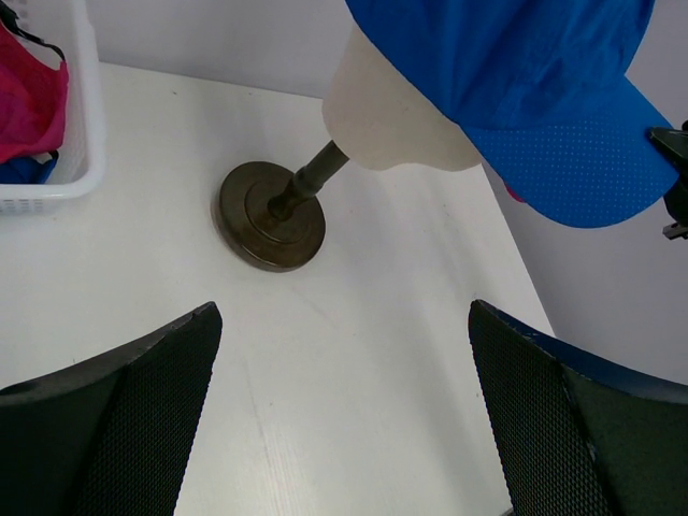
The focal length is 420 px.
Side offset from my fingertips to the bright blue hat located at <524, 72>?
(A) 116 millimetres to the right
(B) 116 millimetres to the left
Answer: (A)
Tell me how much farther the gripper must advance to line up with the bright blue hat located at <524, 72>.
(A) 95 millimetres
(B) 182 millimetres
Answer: (B)
